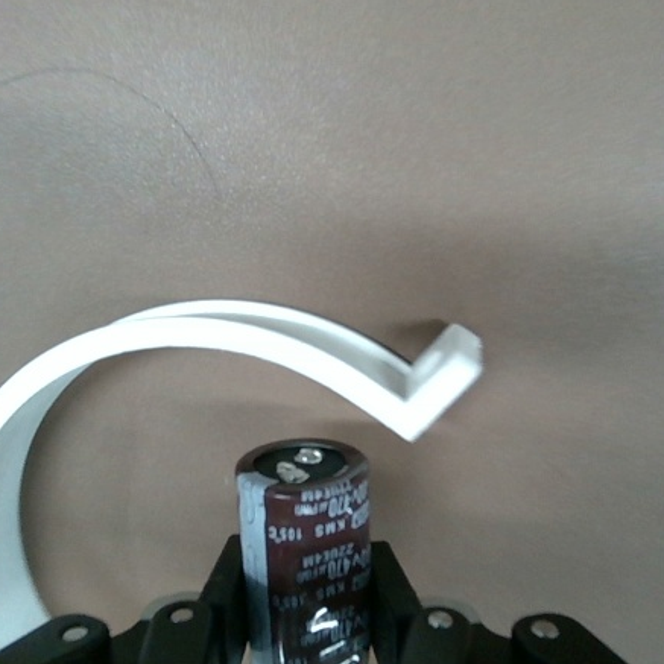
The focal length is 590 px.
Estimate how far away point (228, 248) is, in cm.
15.9
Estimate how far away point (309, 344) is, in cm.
13.9
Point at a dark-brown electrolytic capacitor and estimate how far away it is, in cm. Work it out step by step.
Location: (303, 575)
Endpoints: (246, 585), (368, 579)
Size in pixels = √((368 − 246)² + (585 − 579)²) = 122 px
Physical size ≈ 2.7 cm
Depth = focal length × physical size / size in pixels = 590 × 2.7 / 122 = 13.1 cm
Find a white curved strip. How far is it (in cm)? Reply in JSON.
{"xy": [166, 335], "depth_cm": 14.0}
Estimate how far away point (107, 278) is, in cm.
16.5
